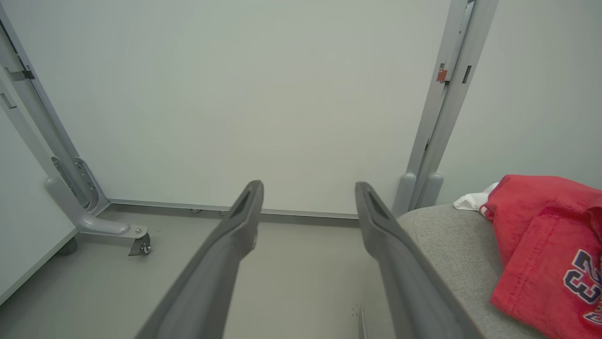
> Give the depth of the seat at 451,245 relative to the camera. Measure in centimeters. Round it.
roughly 27 centimeters
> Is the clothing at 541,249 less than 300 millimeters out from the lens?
yes
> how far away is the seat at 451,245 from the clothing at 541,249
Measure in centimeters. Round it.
roughly 9 centimeters
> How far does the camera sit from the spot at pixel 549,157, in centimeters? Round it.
roughly 52 centimeters
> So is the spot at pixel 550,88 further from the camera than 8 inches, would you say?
yes
